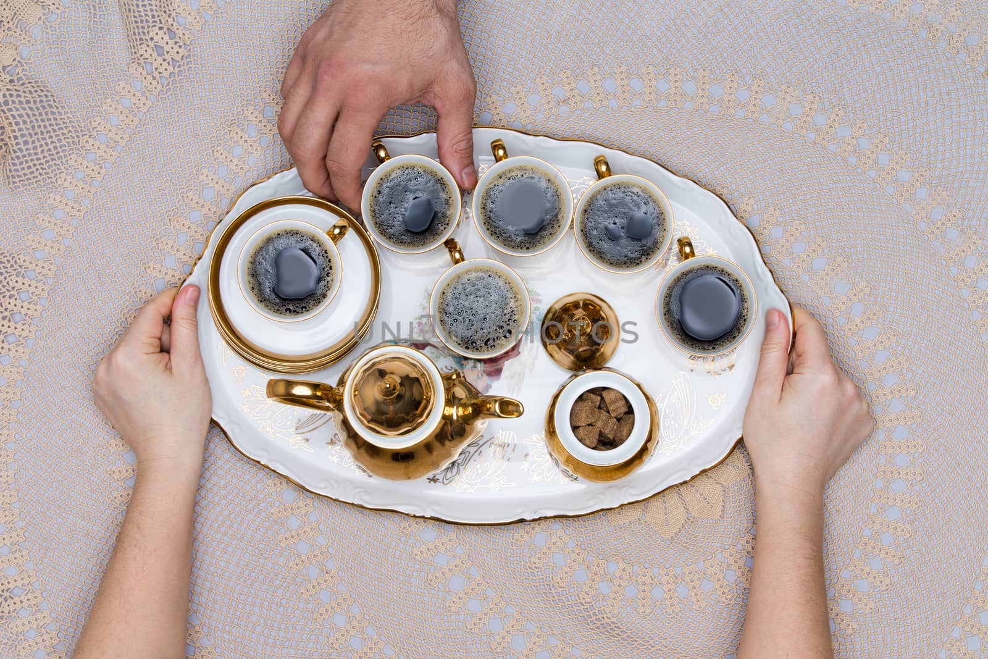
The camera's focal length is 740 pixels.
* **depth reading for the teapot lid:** 0.420 meters
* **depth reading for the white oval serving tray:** 0.500 meters
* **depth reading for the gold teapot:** 0.425 meters
